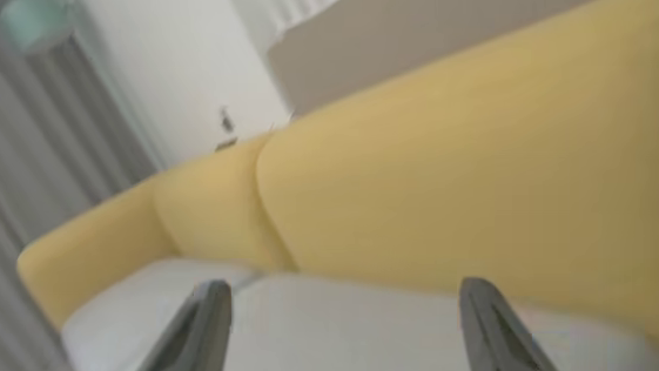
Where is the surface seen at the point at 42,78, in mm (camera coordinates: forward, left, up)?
(3369, 1623, 604)

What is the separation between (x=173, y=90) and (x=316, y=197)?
1.54 metres

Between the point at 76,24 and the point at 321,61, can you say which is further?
the point at 76,24

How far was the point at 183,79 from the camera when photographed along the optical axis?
242.5cm

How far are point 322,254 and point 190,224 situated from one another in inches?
37.13

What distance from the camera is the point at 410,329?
0.89 metres

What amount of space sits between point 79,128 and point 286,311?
267.6 centimetres

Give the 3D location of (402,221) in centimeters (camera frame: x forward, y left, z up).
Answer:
(104.3, -13.3, -6.6)

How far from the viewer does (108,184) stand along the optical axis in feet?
11.40

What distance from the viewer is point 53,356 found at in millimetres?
3204

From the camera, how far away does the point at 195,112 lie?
2.54m

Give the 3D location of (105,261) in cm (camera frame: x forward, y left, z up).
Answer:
(255.3, 99.6, -33.9)

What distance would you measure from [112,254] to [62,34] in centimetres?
123.4

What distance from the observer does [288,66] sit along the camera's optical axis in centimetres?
177.8

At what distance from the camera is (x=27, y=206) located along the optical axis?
324.8 centimetres

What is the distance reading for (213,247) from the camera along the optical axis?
6.812ft

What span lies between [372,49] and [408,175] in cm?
54.9

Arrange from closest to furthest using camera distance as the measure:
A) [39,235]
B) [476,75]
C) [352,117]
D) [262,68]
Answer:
[476,75]
[352,117]
[262,68]
[39,235]

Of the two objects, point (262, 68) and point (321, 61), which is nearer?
point (321, 61)

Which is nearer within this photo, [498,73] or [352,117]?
[498,73]

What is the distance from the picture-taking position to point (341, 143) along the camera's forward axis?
44.96 inches

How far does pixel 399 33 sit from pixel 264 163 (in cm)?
46.6

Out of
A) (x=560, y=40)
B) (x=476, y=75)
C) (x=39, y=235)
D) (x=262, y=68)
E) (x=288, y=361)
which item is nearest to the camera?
(x=560, y=40)
